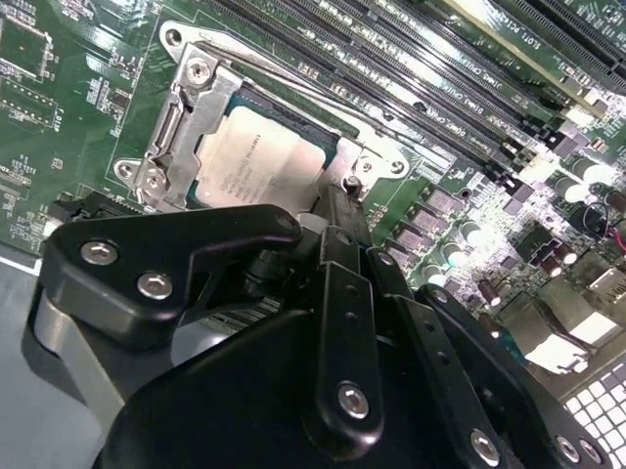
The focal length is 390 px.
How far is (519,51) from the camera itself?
134 mm

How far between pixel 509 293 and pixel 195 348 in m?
0.156

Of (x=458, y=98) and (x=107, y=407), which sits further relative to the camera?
(x=458, y=98)

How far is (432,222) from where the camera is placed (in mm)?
163

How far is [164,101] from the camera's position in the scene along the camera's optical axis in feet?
0.461

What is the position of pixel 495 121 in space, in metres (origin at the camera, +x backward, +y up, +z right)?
(-0.145, 0.042, 0.069)

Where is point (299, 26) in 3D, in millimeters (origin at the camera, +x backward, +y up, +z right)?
(-131, 70, -4)

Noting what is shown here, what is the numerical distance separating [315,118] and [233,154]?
0.111 ft

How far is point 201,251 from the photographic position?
0.280 feet

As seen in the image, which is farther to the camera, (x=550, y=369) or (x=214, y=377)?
(x=550, y=369)

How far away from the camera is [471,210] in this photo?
0.550 ft

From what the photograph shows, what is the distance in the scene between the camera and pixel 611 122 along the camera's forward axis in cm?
14.8

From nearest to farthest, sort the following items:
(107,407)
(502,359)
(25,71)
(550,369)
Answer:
(107,407)
(502,359)
(25,71)
(550,369)

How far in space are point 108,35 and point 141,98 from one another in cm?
2.2

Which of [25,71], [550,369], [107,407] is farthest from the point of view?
[550,369]

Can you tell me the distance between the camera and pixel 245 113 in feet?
0.455

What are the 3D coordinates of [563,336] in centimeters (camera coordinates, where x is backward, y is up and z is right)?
(-16.7, -4.5, 11.0)

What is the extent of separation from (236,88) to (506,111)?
3.91 inches

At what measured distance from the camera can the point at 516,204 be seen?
0.166 metres

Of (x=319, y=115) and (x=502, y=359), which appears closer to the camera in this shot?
(x=502, y=359)

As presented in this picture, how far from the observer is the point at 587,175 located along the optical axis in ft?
0.494
